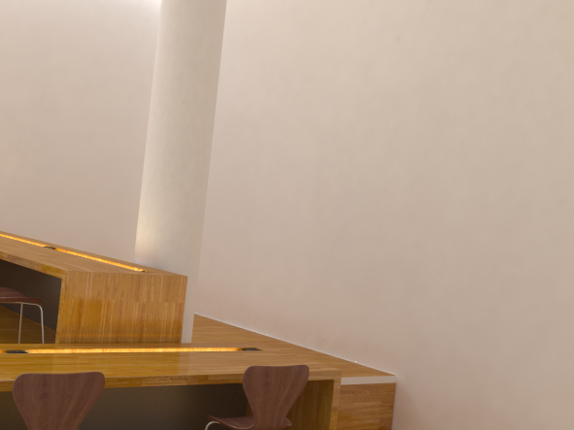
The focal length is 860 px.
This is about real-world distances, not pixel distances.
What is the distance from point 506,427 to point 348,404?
100cm

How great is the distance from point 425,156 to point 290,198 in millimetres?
1439

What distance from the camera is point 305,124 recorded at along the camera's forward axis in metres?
6.99

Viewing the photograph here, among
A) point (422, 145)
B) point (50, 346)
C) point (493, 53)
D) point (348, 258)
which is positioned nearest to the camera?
point (50, 346)

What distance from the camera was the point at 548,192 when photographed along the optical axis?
5.23 m

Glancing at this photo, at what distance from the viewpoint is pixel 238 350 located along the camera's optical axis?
4.99m

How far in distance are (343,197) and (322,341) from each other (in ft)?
3.62

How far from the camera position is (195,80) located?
5.38m

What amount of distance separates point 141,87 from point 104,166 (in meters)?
0.91

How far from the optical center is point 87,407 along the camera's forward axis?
3.43 meters

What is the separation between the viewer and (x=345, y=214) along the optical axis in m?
6.56

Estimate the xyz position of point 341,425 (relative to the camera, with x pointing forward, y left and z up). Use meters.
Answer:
(5.74, -0.35, -1.37)

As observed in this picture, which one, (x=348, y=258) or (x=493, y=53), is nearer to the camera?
(x=493, y=53)

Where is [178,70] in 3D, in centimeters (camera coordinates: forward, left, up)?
(536, 68, 91)

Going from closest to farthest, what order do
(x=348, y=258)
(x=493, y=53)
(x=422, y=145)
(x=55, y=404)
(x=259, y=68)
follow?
(x=55, y=404), (x=493, y=53), (x=422, y=145), (x=348, y=258), (x=259, y=68)

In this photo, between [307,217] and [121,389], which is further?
[307,217]

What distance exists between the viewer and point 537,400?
5195mm

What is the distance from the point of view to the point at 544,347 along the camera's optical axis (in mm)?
5184

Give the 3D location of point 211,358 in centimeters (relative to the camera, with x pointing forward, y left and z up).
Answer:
(453, 40, -75)

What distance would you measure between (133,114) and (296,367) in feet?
16.9

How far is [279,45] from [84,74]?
2.17 m

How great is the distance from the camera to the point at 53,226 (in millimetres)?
8239
